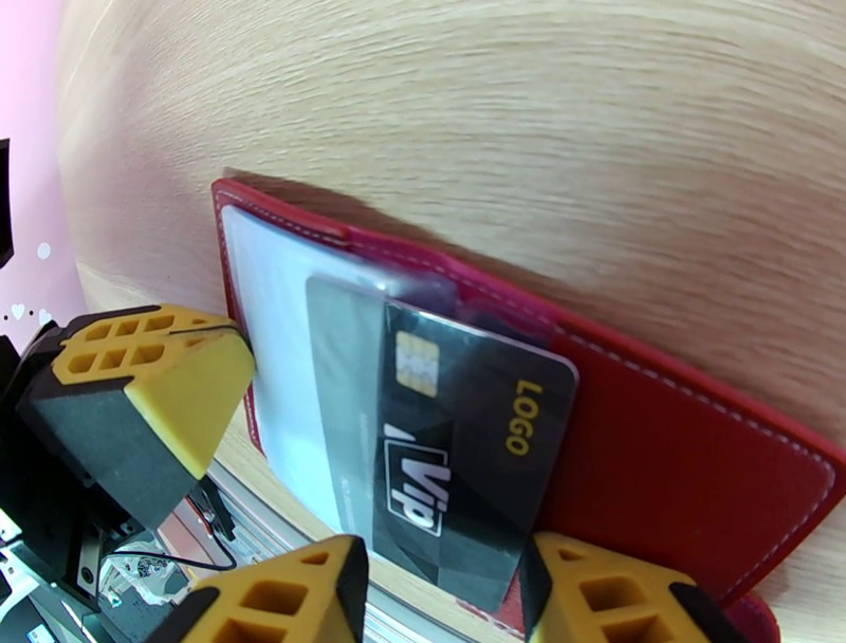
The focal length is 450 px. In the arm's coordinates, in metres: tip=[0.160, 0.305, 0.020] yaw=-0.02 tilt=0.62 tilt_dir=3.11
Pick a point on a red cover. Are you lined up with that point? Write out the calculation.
Red cover: pixel (680, 474)
Where the gripper would land if it went straight down: (461, 540)
Offset right in the picture ~ 0.038 m
Offset up in the picture ~ 0.036 m
Picture right, in the arm's axes = (cos(yaw), sin(yaw)) = (cos(-0.02), sin(-0.02)) = (1.000, -0.020)
Picture up, in the arm's axes = (-sin(yaw), cos(yaw)) = (0.020, 1.000)
Move = offset right * picture right + offset up * picture up = 0.038 * (1.000, -0.020) + 0.036 * (0.020, 1.000) = (0.039, 0.035) m
Goal = tip + move = (0.160, 0.305) + (0.039, 0.035) = (0.199, 0.340) m
Length of the move = sqrt(0.039**2 + 0.035**2) = 0.052 m
Lined up (within 0.02 m)? 0.052 >= 0.02, so no
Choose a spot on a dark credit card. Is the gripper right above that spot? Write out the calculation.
Dark credit card: pixel (474, 403)
Where the gripper would land if it went straight down: (461, 540)
Offset right in the picture ~ 0.000 m
Offset up in the picture ~ 0.039 m
Picture right, in the arm's axes = (cos(yaw), sin(yaw)) = (cos(-0.02), sin(-0.02)) = (1.000, -0.020)
Picture up, in the arm's axes = (-sin(yaw), cos(yaw)) = (0.020, 1.000)
Move = offset right * picture right + offset up * picture up = 0.000 * (1.000, -0.020) + 0.039 * (0.020, 1.000) = (0.001, 0.039) m
Goal = tip + move = (0.160, 0.305) + (0.001, 0.039) = (0.161, 0.344) m
Length of the move = sqrt(0.001**2 + 0.039**2) = 0.039 m
Lined up (within 0.02 m)? 0.039 >= 0.02, so no
